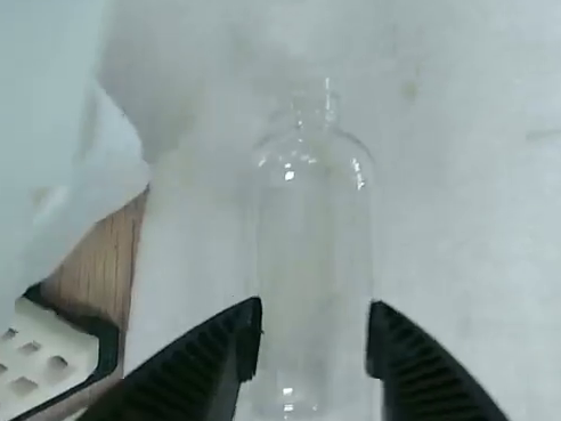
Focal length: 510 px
1. From this vantage point, how far off is point <468, 180> (mm)? No need to be exact. Number only.
152
2. dist the held bottle @ <312, 228> to point <519, 305> (mm)? No need to be exact. Number only.
71
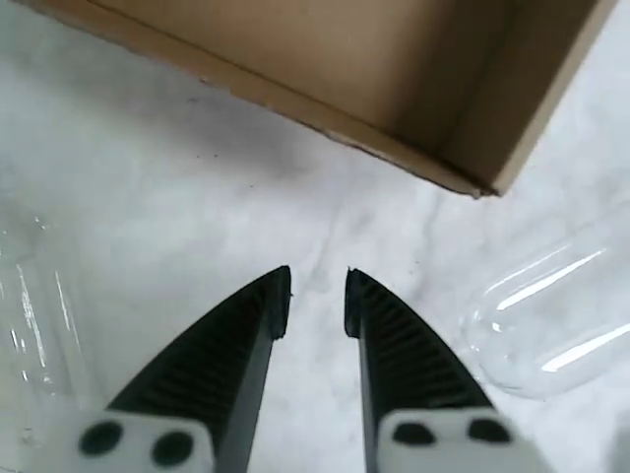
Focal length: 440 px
3. From this vantage point, how far off is the cardboard box @ <394, 60> (mm)? No need to be exact. Number only.
144
4. dist the cardboard box @ <394, 60> to point <408, 155> (mm)? No need to be exact. Number only.
45
